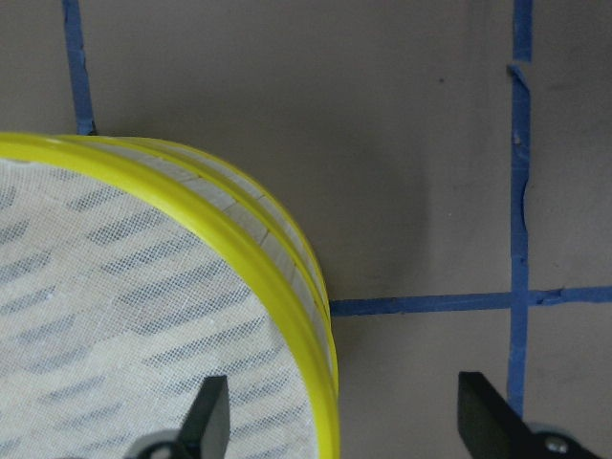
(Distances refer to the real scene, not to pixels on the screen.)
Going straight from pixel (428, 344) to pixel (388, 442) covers 0.070 metres.
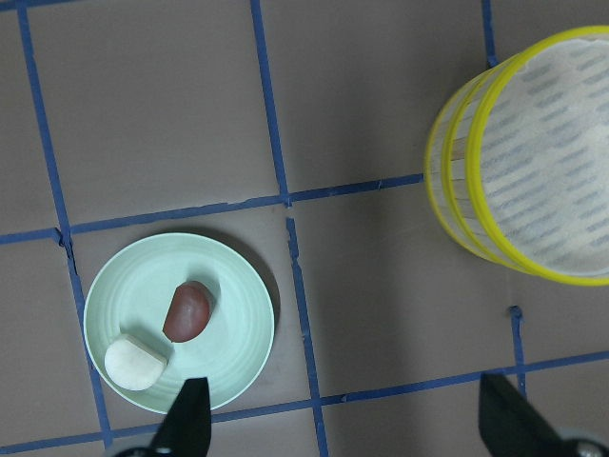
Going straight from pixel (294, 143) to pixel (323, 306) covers 0.185 metres.
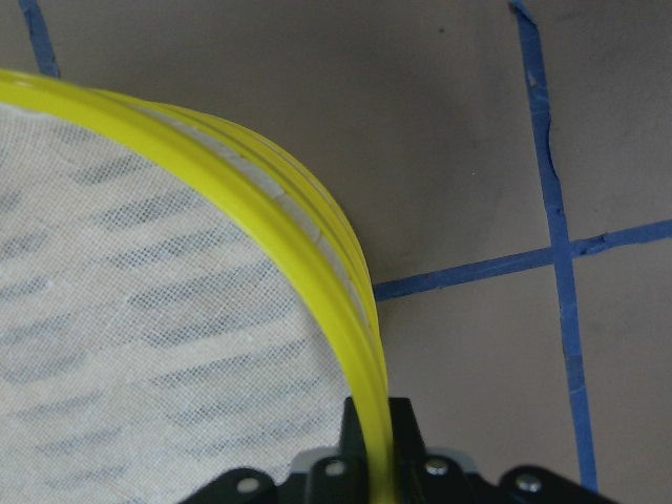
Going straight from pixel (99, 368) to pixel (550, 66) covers 0.246 metres.
